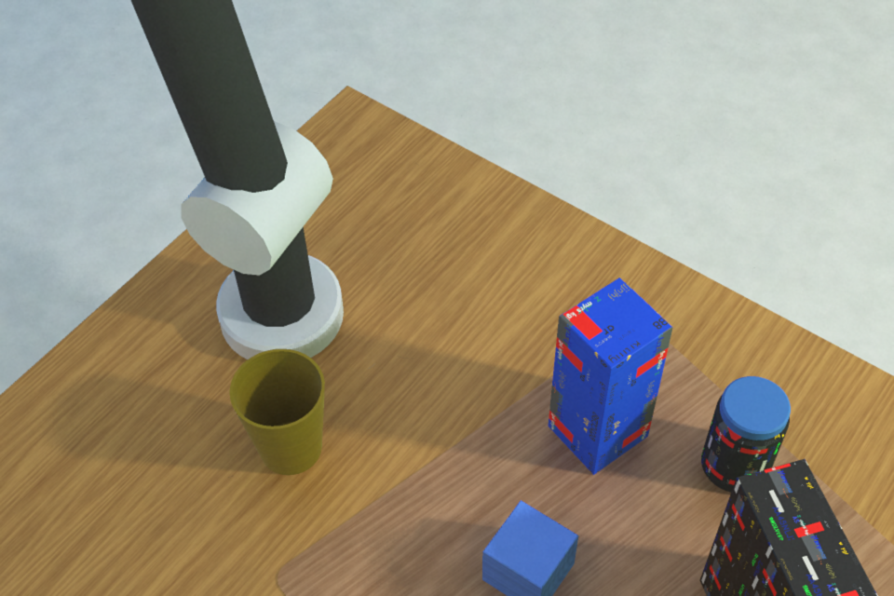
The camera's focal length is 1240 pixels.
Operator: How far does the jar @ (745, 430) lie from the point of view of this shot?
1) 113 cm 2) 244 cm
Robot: 1
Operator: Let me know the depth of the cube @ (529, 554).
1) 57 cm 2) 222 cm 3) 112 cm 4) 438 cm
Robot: 3
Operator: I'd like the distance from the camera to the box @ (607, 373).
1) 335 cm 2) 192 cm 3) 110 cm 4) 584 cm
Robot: 3
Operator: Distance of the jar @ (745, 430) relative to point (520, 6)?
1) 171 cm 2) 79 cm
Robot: 1
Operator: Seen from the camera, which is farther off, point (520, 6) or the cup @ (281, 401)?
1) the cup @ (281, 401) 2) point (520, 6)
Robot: 2
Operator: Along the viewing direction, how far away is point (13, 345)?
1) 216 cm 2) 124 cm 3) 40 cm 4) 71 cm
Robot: 1
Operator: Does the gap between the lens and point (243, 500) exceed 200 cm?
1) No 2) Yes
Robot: 1
